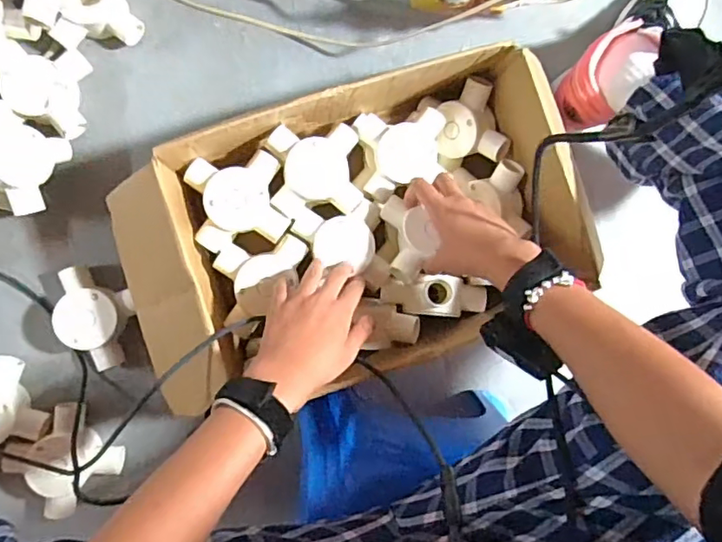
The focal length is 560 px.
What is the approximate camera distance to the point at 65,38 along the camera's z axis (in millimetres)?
606

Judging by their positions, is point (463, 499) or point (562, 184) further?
point (562, 184)

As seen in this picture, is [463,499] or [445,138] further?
[445,138]

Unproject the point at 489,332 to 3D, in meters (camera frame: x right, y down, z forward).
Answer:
(0.113, 0.053, 0.494)

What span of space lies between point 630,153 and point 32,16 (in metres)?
0.634

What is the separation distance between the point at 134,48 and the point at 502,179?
1.459 ft

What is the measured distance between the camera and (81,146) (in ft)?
2.039

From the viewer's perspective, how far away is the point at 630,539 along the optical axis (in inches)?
14.49

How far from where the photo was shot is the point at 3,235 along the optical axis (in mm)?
624

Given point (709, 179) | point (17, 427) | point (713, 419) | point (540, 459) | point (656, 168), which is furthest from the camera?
point (17, 427)

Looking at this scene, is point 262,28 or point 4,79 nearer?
point 4,79

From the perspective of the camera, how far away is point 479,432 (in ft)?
1.964

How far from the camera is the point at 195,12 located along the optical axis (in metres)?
0.652

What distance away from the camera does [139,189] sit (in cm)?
52.0

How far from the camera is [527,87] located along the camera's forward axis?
0.552 meters

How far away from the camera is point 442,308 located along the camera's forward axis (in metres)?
0.598

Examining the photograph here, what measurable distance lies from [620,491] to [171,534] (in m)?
0.285

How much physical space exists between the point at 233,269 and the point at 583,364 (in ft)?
1.141

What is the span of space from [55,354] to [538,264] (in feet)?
1.729

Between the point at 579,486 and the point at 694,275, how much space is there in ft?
0.763

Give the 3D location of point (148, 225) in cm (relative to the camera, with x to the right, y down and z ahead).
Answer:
(-19.7, -4.3, 52.6)

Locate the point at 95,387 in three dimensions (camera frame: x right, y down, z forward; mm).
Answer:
(-296, 129, 642)

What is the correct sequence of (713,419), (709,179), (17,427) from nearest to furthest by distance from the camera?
(713,419), (709,179), (17,427)
